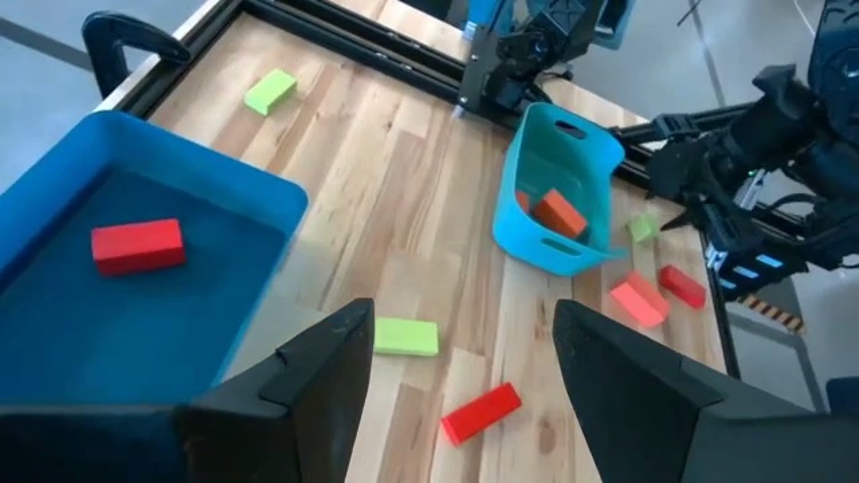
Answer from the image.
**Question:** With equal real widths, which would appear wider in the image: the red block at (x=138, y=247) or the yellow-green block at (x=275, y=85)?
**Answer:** the red block

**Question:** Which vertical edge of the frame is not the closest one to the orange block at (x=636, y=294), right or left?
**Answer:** left

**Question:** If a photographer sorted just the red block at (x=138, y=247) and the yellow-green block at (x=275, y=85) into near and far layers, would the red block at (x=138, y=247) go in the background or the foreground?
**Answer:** the foreground

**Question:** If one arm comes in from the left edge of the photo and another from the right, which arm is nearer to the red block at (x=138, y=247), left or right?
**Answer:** left

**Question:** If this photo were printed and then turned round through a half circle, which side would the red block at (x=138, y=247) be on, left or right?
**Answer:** right

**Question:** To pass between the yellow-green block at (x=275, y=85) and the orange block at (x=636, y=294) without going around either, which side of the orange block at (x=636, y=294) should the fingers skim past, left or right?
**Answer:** left

